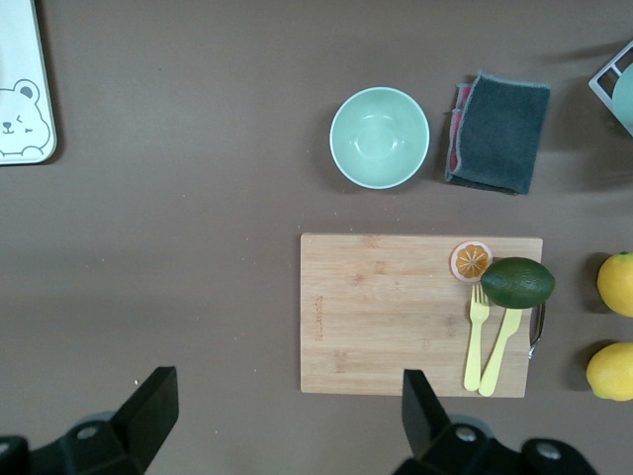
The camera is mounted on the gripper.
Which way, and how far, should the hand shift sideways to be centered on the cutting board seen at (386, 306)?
Right: 109 mm.
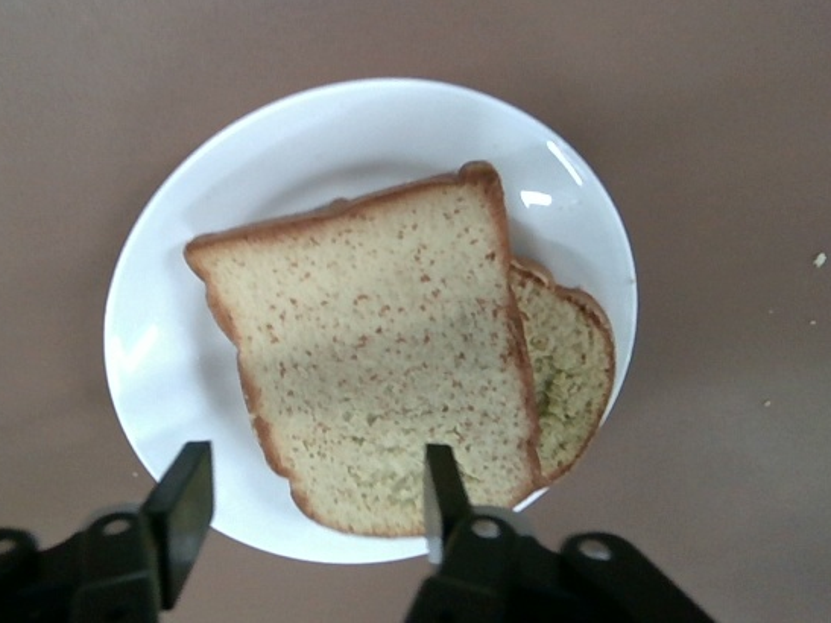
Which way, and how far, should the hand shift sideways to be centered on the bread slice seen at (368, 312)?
Right: 14 mm.
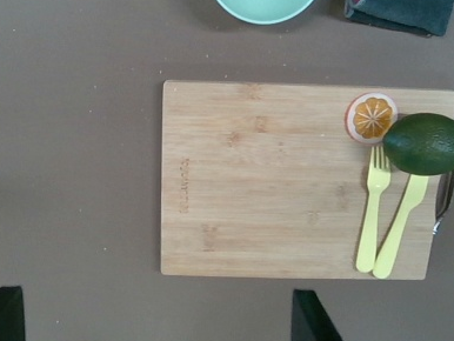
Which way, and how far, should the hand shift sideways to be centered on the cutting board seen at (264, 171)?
Right: 97 mm.
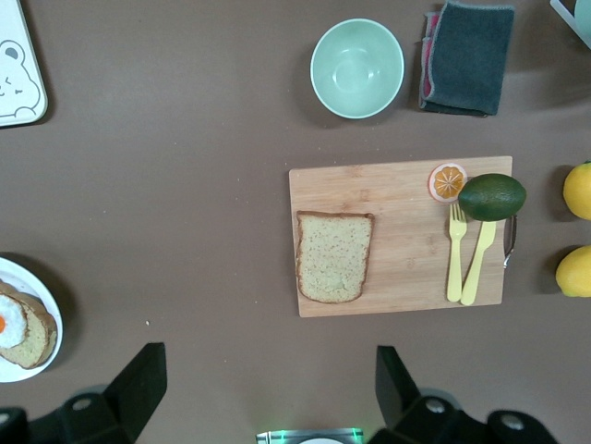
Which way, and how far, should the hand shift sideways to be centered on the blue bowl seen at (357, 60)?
Right: 97 mm.
